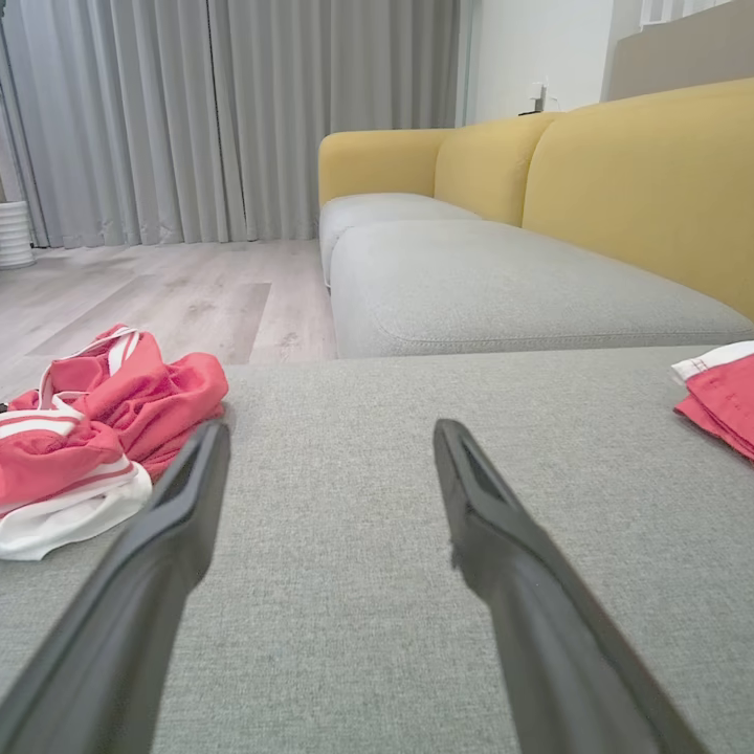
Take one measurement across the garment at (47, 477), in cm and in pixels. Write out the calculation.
True size ≈ 8.4 cm
Edge pixels: (10, 402), (78, 541)
Apparent size = √((78 − 10)² + (541 − 402)²) = 155 px
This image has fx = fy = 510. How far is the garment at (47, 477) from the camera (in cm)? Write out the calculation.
Depth = focal length × true size ÷ apparent size = 510 × 8.4 ÷ 155 = 27.6 cm
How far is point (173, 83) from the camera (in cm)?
325.7
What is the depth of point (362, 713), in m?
0.183
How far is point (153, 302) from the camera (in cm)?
216.1
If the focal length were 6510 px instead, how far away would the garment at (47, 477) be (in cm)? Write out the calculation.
Depth = focal length × true size ÷ apparent size = 6510 × 8.4 ÷ 155 = 352.8 cm
